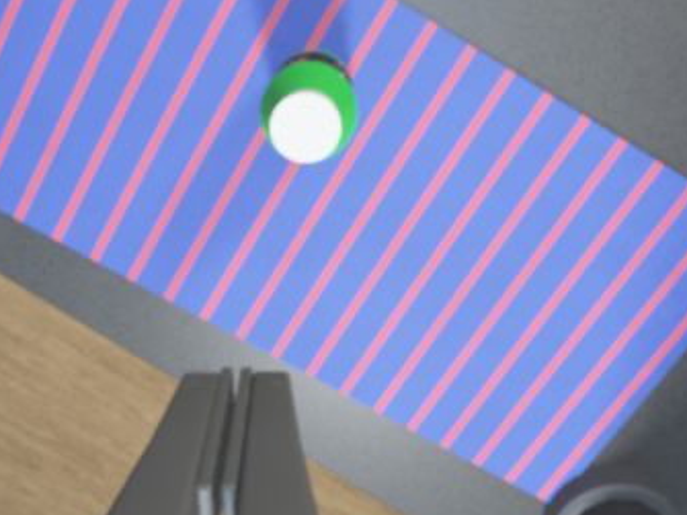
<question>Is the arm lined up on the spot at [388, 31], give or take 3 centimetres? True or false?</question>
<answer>false</answer>
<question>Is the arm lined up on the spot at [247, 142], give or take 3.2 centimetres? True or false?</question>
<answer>false</answer>
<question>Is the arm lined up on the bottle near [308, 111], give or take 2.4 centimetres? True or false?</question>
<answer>true</answer>
